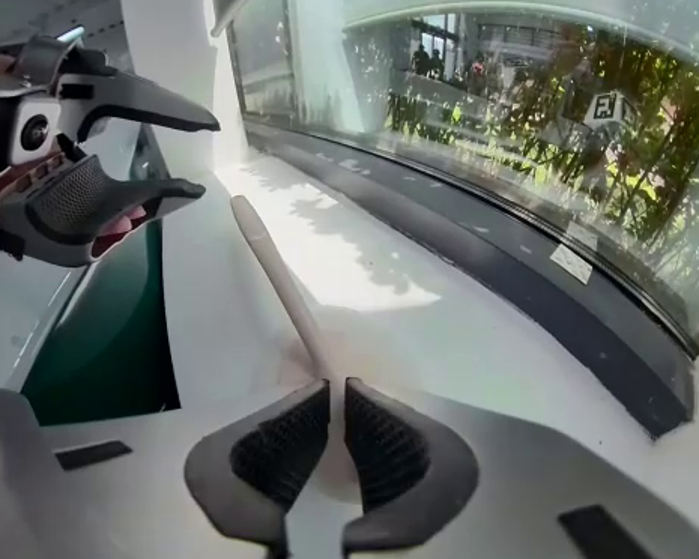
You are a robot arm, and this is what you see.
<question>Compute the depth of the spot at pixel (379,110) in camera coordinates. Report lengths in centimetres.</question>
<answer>32.7 centimetres</answer>
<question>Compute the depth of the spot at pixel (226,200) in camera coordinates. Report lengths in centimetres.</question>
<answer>35.7 centimetres</answer>
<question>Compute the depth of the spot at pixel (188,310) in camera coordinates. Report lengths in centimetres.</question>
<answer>19.9 centimetres</answer>
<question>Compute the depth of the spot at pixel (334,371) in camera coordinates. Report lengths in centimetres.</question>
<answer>16.2 centimetres</answer>
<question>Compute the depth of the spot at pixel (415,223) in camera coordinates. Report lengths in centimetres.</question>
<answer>25.4 centimetres</answer>
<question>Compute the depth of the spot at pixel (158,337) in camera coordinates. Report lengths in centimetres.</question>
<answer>19.9 centimetres</answer>
